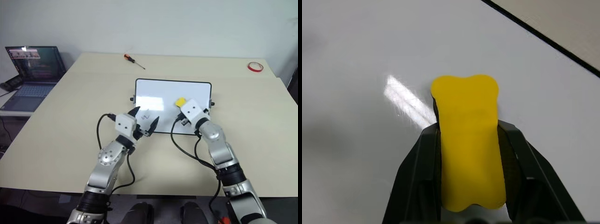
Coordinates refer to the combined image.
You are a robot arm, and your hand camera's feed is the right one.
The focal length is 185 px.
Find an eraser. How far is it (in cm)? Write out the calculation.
Location: (467, 154)
Edge pixels: (463, 77), (473, 204)
Span in pixels = √((473 − 463)² + (204 − 77)²) = 127 px
Real span ≈ 6.1 cm
Depth = focal length × real span ÷ span in pixels = 185 × 6.1 ÷ 127 = 8.9 cm
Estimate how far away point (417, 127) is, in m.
0.121
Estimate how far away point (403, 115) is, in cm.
12.3
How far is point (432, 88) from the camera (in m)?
0.097
